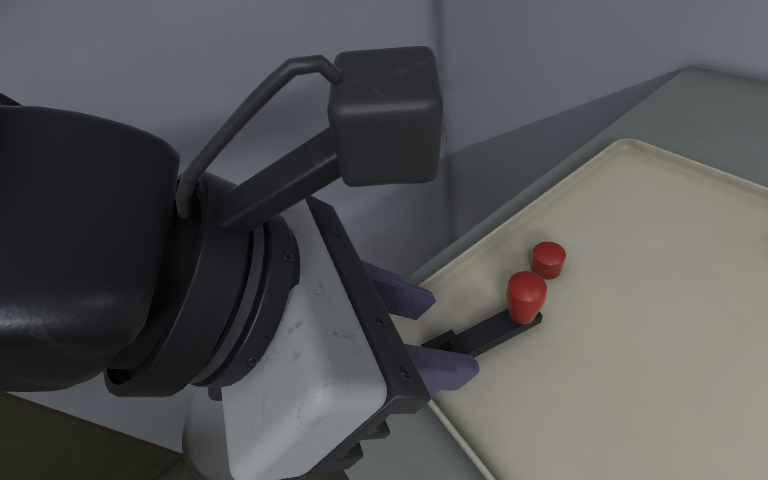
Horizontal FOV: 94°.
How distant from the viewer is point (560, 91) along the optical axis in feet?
1.888

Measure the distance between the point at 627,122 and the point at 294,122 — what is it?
1.623 feet

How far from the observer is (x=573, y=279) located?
26.4cm

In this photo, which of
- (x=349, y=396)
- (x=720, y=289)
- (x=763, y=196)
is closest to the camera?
(x=349, y=396)

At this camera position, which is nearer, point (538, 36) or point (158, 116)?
point (158, 116)

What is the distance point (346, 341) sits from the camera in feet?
0.356

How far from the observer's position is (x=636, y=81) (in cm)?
47.8

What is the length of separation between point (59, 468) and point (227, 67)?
3.150 feet

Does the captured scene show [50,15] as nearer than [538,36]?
Yes

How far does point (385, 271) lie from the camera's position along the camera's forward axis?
0.684 ft

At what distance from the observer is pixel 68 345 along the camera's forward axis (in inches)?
2.81

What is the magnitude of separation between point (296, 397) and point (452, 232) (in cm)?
109.1

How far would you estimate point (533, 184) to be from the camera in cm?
34.0

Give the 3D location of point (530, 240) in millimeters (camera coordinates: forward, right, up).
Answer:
(294, 120, 0)

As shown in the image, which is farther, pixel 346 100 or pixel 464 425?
pixel 464 425

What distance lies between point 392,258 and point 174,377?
3.102 feet

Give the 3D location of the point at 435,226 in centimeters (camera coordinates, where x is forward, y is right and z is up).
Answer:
(107.7, 15.4, 4.0)

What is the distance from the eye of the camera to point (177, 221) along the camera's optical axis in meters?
0.093

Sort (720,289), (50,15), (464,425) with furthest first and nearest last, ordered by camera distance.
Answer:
(50,15)
(720,289)
(464,425)

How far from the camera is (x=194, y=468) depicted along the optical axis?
62.3 centimetres

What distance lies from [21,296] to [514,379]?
0.762 feet

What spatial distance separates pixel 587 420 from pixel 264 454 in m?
0.189

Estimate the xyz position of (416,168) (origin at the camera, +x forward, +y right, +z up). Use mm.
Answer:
(83, 8, 17)
